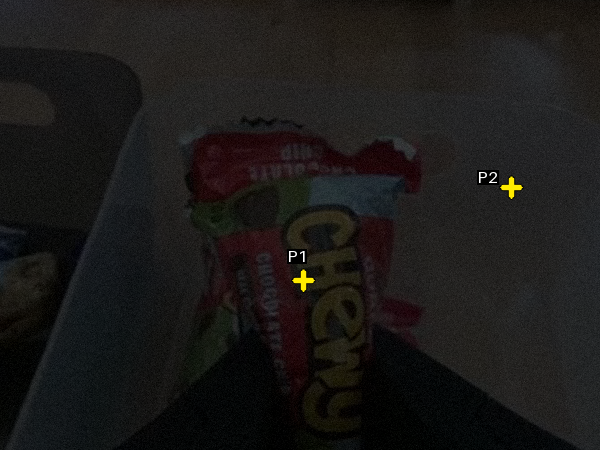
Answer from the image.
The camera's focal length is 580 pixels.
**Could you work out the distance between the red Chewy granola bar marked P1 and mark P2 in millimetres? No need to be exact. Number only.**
132

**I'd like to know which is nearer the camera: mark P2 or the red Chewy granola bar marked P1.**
red Chewy granola bar marked P1

